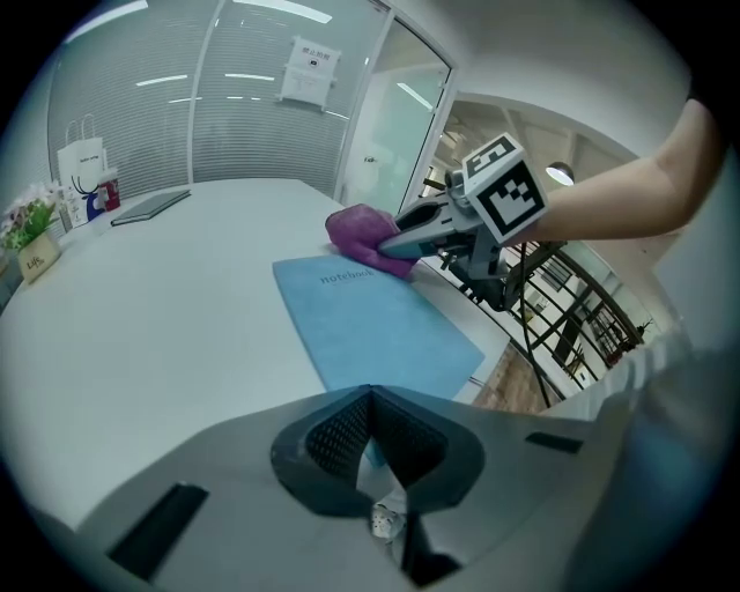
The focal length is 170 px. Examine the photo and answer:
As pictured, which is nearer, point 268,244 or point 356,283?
point 356,283

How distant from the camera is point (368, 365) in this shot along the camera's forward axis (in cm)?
12.7

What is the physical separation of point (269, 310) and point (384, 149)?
100.29 inches

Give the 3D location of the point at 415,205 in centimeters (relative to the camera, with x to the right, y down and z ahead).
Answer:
(6.5, -12.7, 22.0)

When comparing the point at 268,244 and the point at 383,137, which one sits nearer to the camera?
the point at 268,244

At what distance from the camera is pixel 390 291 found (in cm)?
20.5

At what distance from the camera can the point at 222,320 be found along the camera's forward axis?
0.12 meters

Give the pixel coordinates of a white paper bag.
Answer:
(81, 161)

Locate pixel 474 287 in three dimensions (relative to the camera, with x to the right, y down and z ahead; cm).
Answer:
(76.0, -7.1, 114.0)

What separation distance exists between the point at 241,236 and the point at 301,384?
24.7cm

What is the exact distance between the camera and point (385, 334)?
154mm

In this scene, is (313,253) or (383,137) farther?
(383,137)

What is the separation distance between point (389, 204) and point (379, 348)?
2397 mm

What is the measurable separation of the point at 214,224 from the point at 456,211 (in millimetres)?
378

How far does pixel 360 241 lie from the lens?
219 mm

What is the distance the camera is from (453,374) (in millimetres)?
139

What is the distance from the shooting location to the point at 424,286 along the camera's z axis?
244mm

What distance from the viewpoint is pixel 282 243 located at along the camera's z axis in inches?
9.37
